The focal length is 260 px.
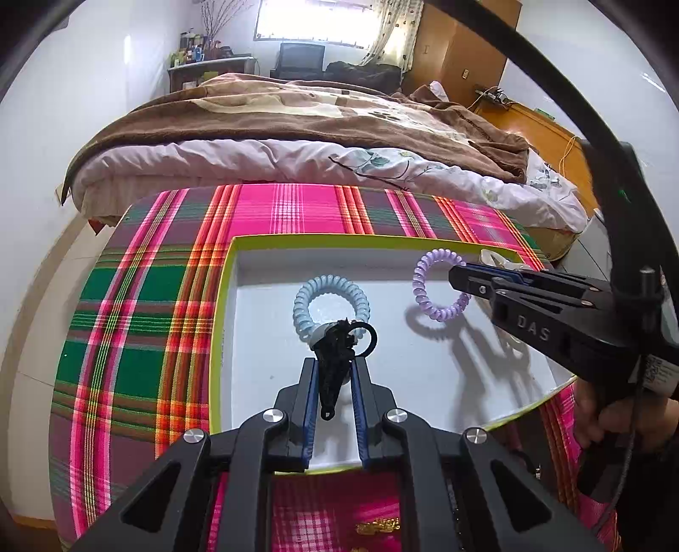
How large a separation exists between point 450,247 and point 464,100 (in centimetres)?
214.5

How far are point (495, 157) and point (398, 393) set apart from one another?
114.3cm

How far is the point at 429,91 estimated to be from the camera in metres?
1.388

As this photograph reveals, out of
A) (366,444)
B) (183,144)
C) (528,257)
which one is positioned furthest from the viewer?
(183,144)

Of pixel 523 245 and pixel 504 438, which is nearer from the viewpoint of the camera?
pixel 504 438

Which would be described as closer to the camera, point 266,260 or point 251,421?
point 251,421

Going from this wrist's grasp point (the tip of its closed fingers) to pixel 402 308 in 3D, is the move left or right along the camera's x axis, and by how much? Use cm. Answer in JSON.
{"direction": "right", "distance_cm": 5.0}

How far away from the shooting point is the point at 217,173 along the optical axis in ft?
1.540

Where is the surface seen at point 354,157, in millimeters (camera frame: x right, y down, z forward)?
(40, -308, 516)

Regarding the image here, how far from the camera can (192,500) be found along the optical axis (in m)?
0.043

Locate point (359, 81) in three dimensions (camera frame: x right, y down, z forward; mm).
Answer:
(195, -1836, 1658)

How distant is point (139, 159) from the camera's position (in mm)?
387

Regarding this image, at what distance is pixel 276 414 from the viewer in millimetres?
79

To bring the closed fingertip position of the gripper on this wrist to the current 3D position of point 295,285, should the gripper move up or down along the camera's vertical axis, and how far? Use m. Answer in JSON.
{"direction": "up", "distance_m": 0.044}

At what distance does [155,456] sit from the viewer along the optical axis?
0.335ft

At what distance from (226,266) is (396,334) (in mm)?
125

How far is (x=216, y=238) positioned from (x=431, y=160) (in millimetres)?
640

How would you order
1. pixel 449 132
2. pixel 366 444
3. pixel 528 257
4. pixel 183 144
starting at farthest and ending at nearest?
pixel 449 132 > pixel 183 144 > pixel 528 257 > pixel 366 444

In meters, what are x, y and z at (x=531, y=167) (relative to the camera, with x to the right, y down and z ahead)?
(0.926, -0.616, 0.871)

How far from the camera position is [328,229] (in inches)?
9.71

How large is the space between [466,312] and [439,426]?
10.4 centimetres

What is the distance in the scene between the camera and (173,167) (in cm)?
42.9

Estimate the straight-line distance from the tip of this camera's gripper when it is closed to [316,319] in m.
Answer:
0.053

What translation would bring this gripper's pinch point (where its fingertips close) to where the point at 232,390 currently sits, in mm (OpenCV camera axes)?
(-61, 20, 8)

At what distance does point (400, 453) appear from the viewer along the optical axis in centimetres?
6.6

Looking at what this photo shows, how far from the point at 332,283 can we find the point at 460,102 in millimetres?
2207
